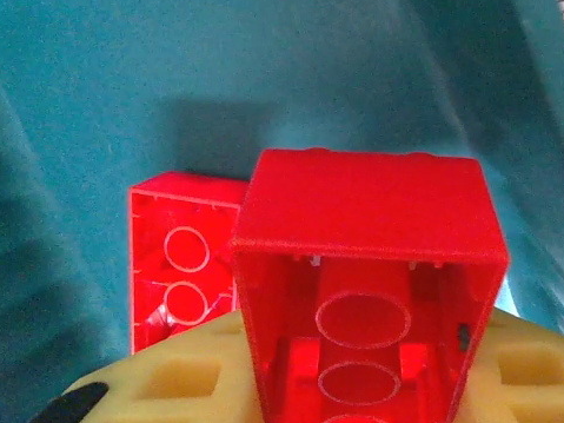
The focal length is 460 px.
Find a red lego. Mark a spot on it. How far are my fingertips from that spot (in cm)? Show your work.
Where the fingertips would meet: pixel (355, 326), depth ≈ 9.3 cm
Red lego: pixel (371, 257), depth ≈ 5.6 cm
Ahead = object depth - fingertip depth = 5.6 - 9.3 = -3.7 cm
Right of the fingertips ≈ 0.1 cm
Down from the fingertips ≈ -2.3 cm
Total distance = √(ahead² + right² + down²) = √((-3.7)² + 0.1² + (-2.3)²) = 4.4 cm
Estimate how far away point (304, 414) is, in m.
0.078
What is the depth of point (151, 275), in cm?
12.6
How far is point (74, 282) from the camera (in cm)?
15.2
